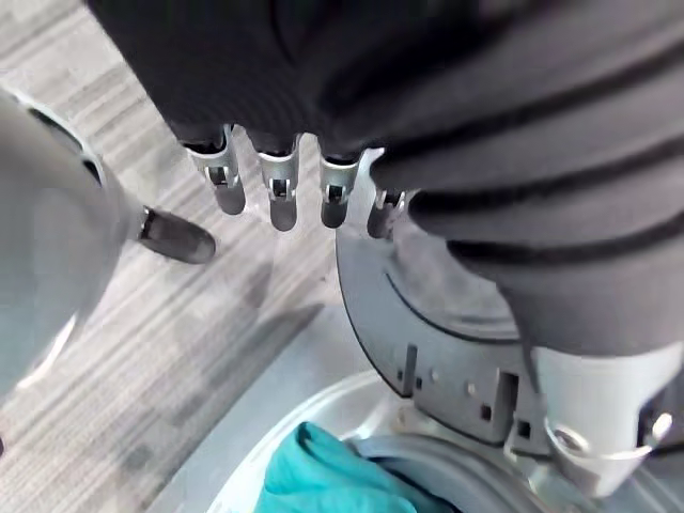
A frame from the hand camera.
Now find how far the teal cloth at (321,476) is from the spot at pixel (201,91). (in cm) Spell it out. Twenty-six centimetres
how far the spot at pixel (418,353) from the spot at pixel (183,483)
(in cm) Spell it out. Forty-eight centimetres
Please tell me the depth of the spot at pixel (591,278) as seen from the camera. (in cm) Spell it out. Seven centimetres
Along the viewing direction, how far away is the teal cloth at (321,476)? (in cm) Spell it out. Twenty-four centimetres
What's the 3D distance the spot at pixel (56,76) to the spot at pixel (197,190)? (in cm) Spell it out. Twenty-six centimetres
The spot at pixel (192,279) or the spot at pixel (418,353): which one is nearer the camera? The spot at pixel (418,353)
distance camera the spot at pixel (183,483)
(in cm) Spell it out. Fifty centimetres
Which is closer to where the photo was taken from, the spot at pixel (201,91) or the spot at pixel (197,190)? The spot at pixel (201,91)
